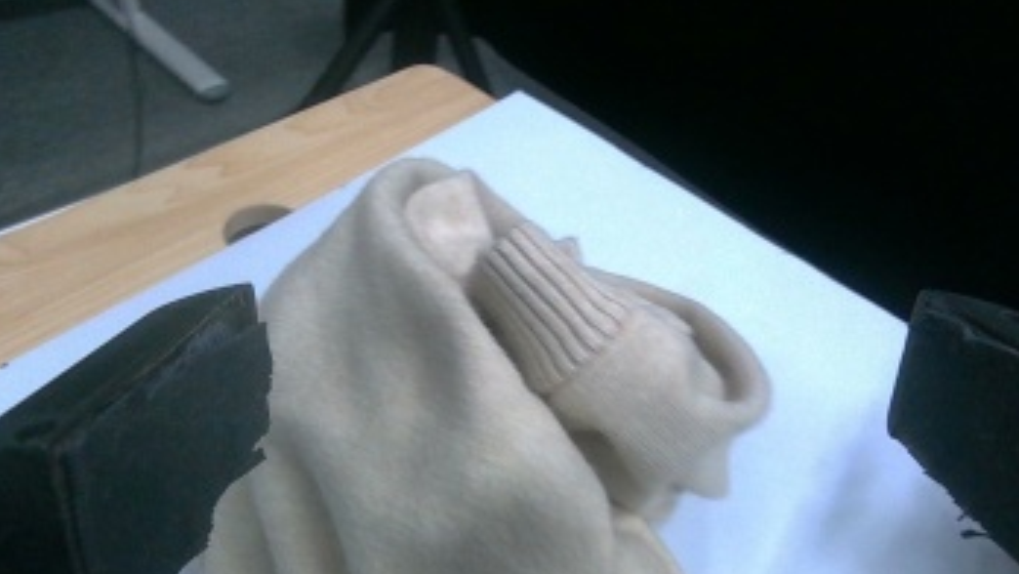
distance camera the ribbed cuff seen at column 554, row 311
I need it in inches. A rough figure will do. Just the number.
7

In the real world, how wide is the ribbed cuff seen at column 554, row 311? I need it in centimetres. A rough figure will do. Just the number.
4

